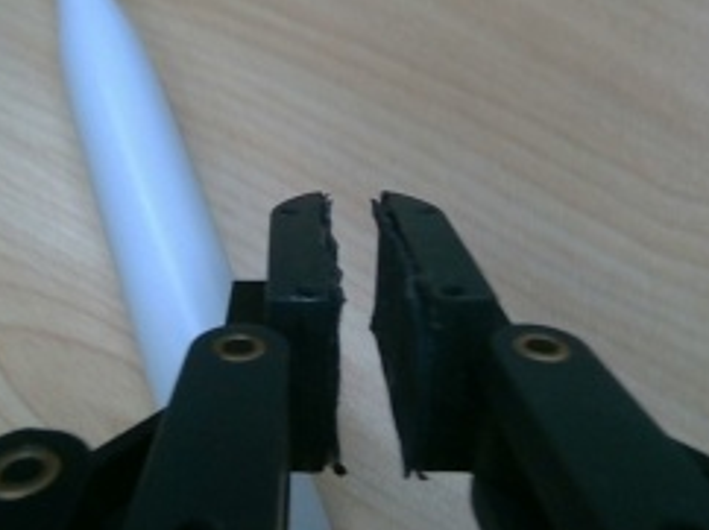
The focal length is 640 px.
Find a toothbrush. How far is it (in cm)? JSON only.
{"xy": [171, 262], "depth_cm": 14.7}
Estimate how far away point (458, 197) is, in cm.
17.0
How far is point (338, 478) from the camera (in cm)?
13.9
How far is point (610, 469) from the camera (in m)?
0.05
